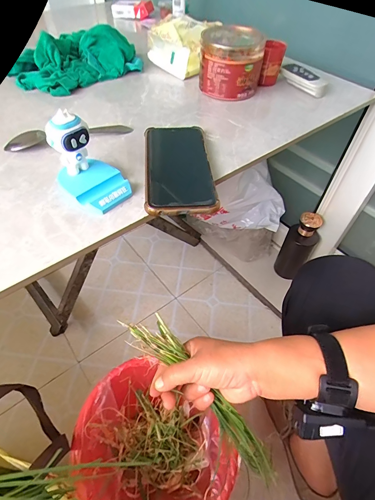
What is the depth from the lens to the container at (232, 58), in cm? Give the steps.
Edge pixels: (232, 24), (232, 101)
Actual span across the line of sight ≈ 12.5 cm
Apparent span = 101 - 24 = 77 px
Focal length ≈ 290 px
Distance from the camera = focal length · actual span / apparent span = 290 · 12.5 / 77 = 47.1 cm
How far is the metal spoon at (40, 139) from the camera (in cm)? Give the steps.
Edge pixels: (3, 148), (130, 128)
Actual span across the line of sight ≈ 17.3 cm
Apparent span = √((130 - 3)² + (148 - 128)²) = 129 px
Distance from the camera = focal length · actual span / apparent span = 290 · 17.3 / 129 = 38.9 cm
